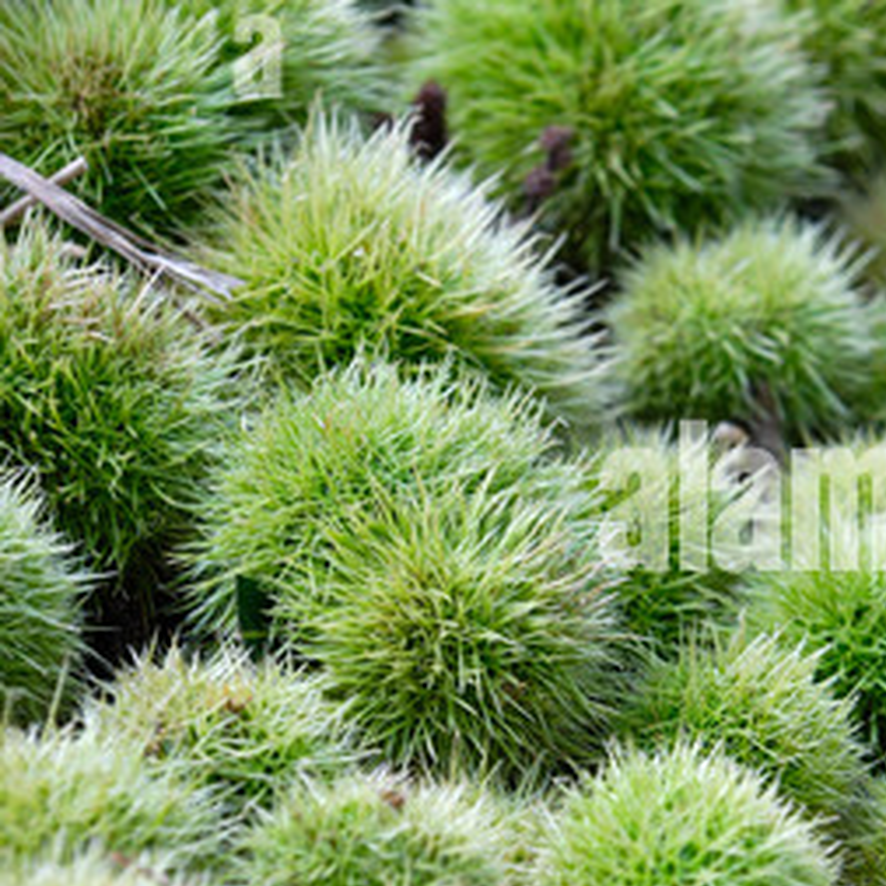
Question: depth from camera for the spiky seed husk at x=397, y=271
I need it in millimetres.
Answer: 444 mm.

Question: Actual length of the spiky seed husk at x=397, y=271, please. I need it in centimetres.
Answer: 7.0 cm.

